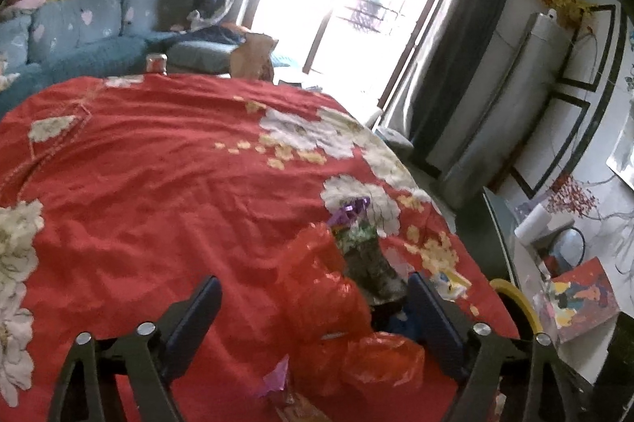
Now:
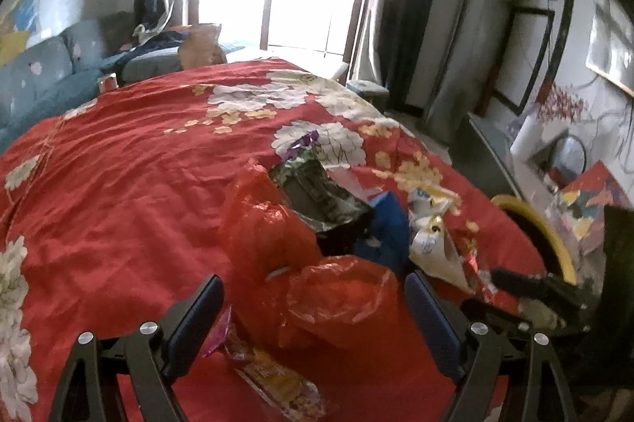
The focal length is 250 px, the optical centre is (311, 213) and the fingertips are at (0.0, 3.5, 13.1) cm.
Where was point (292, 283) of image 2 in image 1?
[349, 349]
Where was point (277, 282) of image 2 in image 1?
[334, 344]
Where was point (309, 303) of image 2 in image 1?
[361, 367]
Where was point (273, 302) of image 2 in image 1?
[326, 359]
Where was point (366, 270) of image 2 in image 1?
[407, 348]
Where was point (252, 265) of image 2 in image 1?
[314, 326]
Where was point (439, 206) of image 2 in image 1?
[455, 291]
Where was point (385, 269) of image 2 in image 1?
[419, 347]
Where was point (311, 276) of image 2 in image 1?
[367, 346]
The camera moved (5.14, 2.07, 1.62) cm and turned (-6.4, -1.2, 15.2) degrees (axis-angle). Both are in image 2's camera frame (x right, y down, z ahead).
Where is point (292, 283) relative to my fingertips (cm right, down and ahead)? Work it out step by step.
In image 1: (349, 349)
Lens distortion: too large to triangulate
Estimated depth ≈ 11.8 cm
Right of the camera = (x − centre x) × depth / focal length = (292 − 311) × 11.8 / 250 = -0.9 cm
Down from the camera = (y − centre y) × depth / focal length = (283 − 213) × 11.8 / 250 = 3.3 cm
From the fingertips = (right, down, depth) − fingertips = (-0.9, 3.3, 11.8) − (0.0, 3.5, 13.1) = (-0.9, -0.2, -1.3) cm
Would the fingertips close on that exact spot? yes
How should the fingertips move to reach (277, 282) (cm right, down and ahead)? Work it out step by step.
In image 1: (334, 344)
Lens distortion: too large to triangulate
Estimated depth ≈ 12.3 cm
Right of the camera = (x − centre x) × depth / focal length = (277 − 311) × 12.3 / 250 = -1.7 cm
Down from the camera = (y − centre y) × depth / focal length = (282 − 213) × 12.3 / 250 = 3.4 cm
From the fingertips = (right, down, depth) − fingertips = (-1.7, 3.4, 12.3) − (0.0, 3.5, 13.1) = (-1.7, -0.1, -0.8) cm
Would the fingertips close on that exact spot? yes
